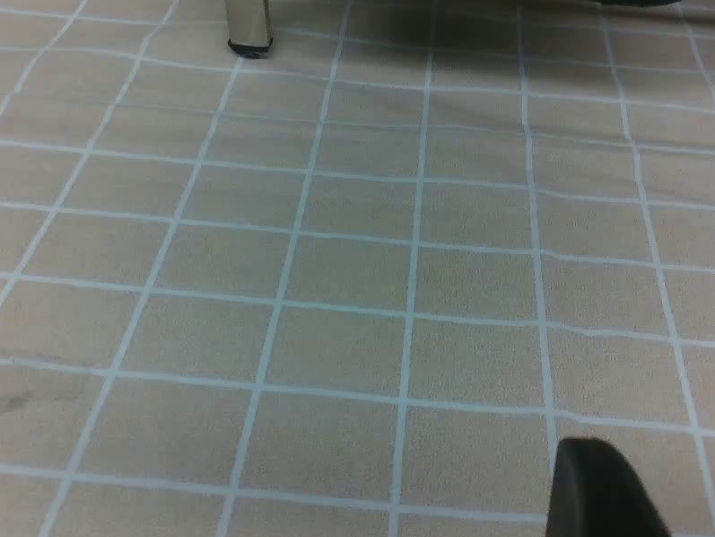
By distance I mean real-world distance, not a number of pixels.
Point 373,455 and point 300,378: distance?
38 mm
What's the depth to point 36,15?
439 mm
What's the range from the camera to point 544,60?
428 mm
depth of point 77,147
357 mm
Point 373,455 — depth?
248 mm
